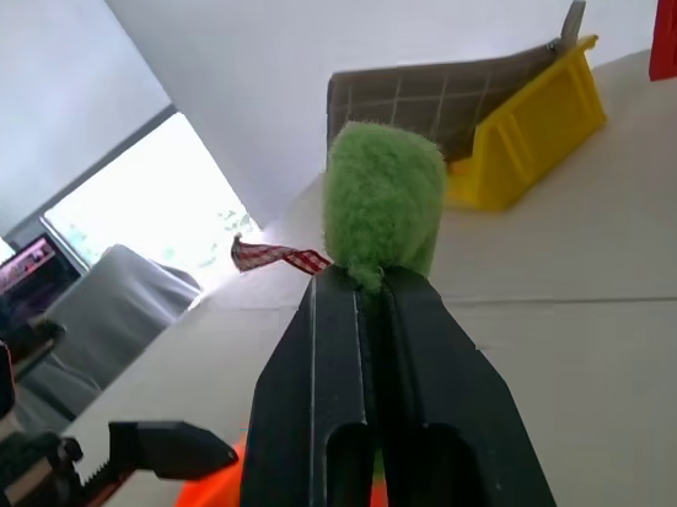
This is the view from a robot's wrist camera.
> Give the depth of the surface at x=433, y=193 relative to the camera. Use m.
The depth of the surface at x=433, y=193 is 0.095 meters.
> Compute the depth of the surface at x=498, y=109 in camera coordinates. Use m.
The estimated depth of the surface at x=498, y=109 from the camera is 0.399 meters.
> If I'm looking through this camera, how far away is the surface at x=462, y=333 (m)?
Seen from the camera, the surface at x=462, y=333 lies at a depth of 0.072 meters.
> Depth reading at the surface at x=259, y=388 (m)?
The image puts the surface at x=259, y=388 at a depth of 0.065 meters.
